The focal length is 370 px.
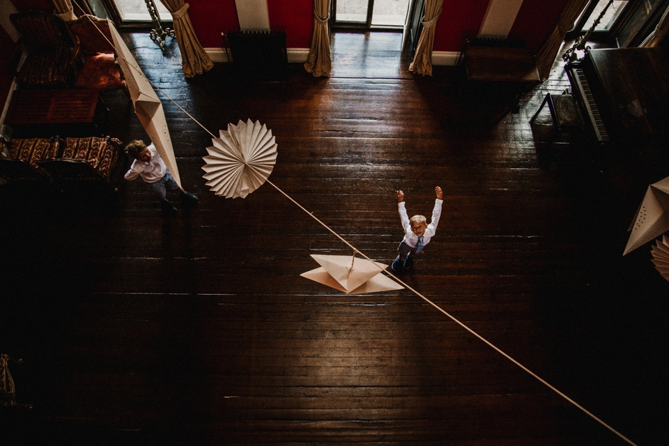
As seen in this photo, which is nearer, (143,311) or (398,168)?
(143,311)

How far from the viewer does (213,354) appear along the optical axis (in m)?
4.30

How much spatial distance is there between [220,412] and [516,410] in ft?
10.8

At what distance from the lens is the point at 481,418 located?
13.4 feet

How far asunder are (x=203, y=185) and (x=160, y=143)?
2579 millimetres

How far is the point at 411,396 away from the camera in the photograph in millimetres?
4164

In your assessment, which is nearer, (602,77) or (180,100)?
(602,77)

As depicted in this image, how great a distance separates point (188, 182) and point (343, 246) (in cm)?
243

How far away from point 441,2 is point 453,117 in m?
1.69

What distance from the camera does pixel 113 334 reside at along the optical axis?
14.3ft

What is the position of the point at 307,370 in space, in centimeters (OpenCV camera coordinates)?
(-31, 171, 425)

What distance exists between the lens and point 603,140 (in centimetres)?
482

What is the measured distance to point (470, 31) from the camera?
595 centimetres

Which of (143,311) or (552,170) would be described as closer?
(143,311)

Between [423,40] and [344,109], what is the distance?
1.68 meters

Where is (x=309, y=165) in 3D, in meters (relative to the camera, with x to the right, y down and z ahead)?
(-0.38, -0.86, 5.48)

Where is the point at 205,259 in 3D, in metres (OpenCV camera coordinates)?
(-1.68, 0.48, 4.81)

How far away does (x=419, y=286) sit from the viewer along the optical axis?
4688 millimetres

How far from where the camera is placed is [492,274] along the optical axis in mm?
4789

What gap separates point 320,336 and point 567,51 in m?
6.52

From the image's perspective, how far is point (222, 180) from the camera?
102 inches
